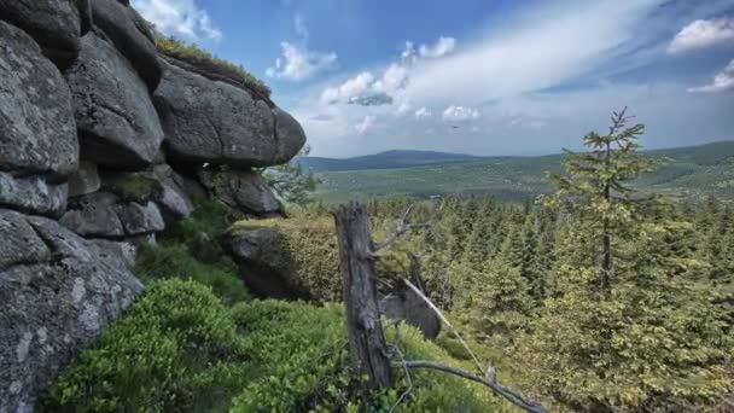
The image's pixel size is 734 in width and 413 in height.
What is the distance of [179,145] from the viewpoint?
554 inches

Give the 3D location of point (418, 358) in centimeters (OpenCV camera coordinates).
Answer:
(71, 209, 571)

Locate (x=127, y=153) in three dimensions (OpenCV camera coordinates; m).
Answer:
(-5.60, -1.23, 9.66)

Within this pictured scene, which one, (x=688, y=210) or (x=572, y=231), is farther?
(x=688, y=210)

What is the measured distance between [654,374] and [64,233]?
16.8 meters

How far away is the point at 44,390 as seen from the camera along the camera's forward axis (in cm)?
466

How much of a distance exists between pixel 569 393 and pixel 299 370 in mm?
13567

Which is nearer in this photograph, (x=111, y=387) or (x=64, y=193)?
(x=111, y=387)

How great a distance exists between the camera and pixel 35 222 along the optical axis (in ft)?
18.7

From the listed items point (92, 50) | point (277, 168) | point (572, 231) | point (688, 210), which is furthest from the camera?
point (688, 210)

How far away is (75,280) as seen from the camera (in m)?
5.55

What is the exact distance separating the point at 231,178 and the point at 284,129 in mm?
3632

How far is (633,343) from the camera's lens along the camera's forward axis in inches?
554

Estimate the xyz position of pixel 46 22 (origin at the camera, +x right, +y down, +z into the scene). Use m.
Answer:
(-5.37, -3.09, 6.93)

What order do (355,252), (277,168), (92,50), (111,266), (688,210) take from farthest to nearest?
(688,210), (277,168), (92,50), (111,266), (355,252)

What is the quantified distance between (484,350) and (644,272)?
69.3 ft

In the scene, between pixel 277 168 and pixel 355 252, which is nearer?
pixel 355 252

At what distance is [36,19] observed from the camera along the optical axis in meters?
6.82

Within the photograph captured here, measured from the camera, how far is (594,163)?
1538 cm

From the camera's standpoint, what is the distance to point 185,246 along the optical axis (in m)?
11.8

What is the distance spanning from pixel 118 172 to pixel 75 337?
6.89 meters

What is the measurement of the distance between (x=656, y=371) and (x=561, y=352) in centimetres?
301

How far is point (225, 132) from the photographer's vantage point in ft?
50.3
